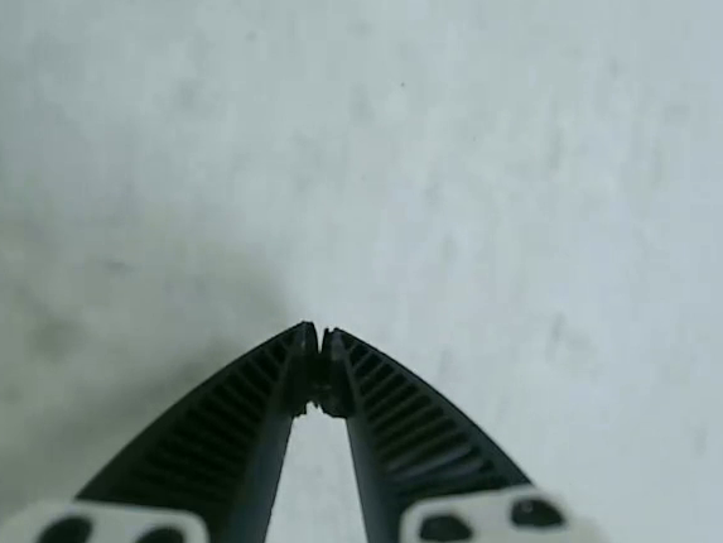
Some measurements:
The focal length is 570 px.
(1) quick q: the spot at pixel (75, 340) under 3in from the cam?
Solution: No
(2) quick q: the spot at pixel (351, 274) under 10in from the cam?
Solution: Yes
(3) quick q: the spot at pixel (366, 91) under 13in from the cam?
Solution: Yes
(4) quick q: the spot at pixel (318, 275) under 4in from the cam?
Solution: No
